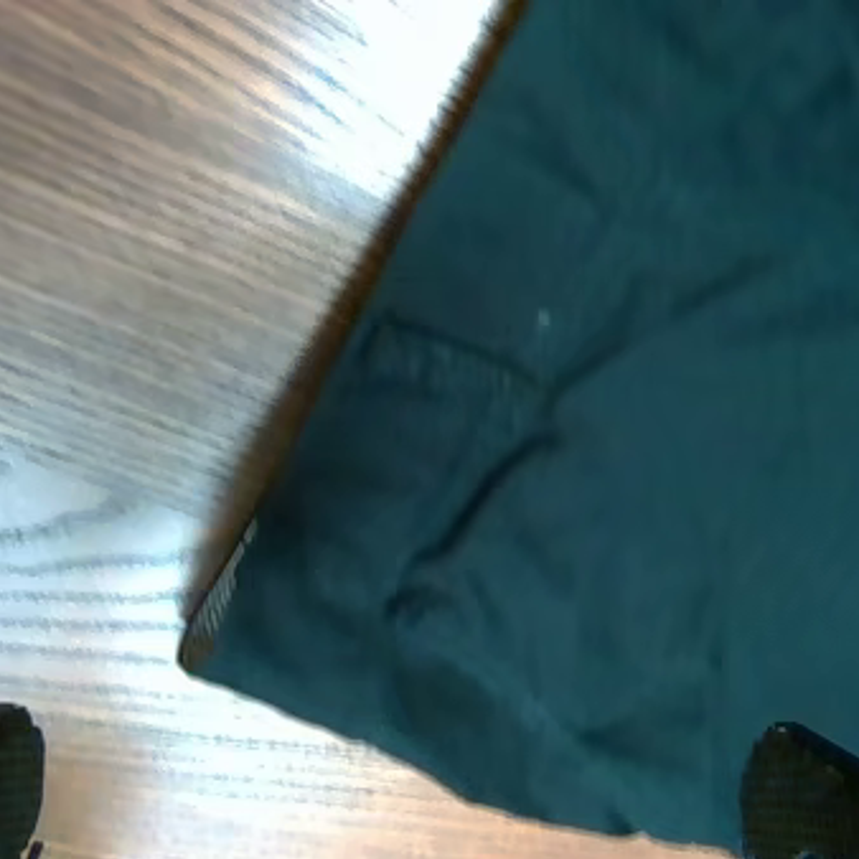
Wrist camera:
Input: Tell me if the black garment at pixel (748, 466) is further right than the fingers.
Output: Yes.
Input: Along the gripper's pointing direction, how far is the fingertip plane from the black garment at pixel (748, 466)? In meters, please. Just the number.
Output: 0.131
